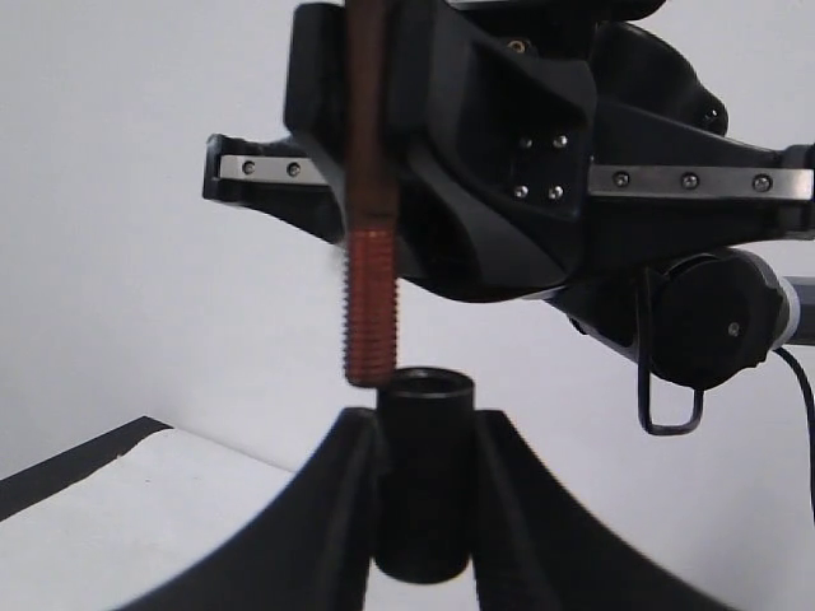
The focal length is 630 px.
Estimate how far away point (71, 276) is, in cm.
83.6
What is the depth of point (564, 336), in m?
0.67
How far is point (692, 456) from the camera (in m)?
0.66
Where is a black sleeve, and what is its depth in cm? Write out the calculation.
Location: (427, 477)
Opposite edges: (425, 583), (428, 368)
Apparent size = sqrt((428 - 425)^2 + (583 - 368)^2) = 215 px
Real size ≈ 3.4 cm
Distance = focal length * real size / apparent size = 630 * 3.4 / 215 = 10.0 cm
